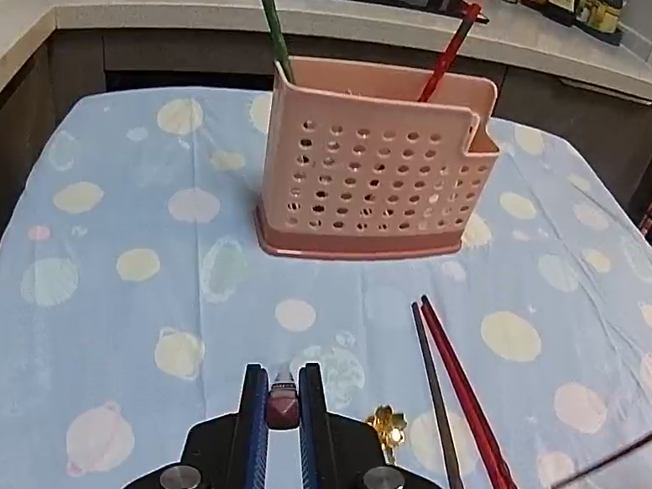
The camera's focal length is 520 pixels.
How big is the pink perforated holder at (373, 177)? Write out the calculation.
Real size ~ 15.9 cm
Opposite edges: (368, 258), (392, 65)
Size in the image = sqrt((392 - 368)**2 + (258 - 65)**2) = 194 px
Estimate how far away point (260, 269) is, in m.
0.404
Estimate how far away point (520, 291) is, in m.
0.423
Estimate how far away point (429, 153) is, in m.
0.372
